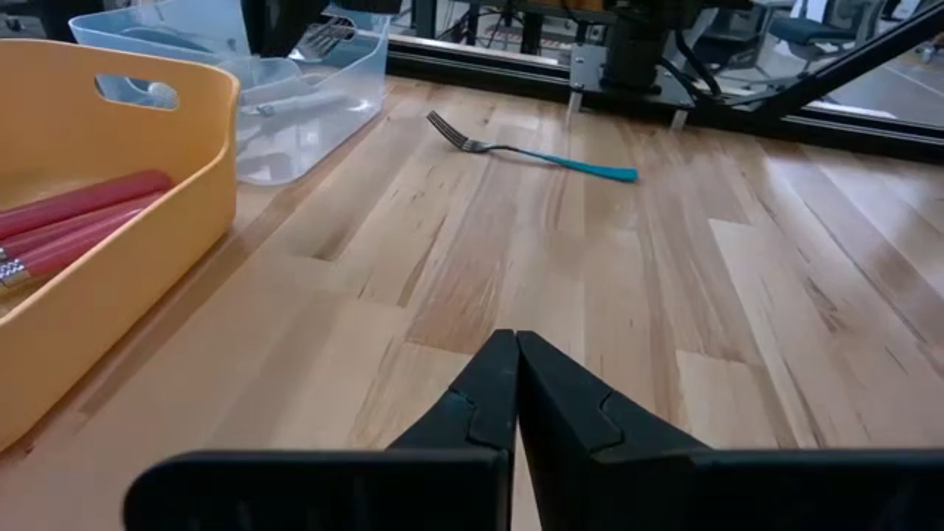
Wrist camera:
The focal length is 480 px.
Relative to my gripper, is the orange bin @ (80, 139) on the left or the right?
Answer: left
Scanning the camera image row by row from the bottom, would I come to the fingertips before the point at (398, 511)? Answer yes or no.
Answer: no
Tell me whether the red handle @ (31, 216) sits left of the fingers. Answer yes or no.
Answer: yes
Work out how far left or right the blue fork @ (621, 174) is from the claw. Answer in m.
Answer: right: 0.104
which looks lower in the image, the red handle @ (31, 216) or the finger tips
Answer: the finger tips
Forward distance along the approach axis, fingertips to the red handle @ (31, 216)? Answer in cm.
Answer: 11.7
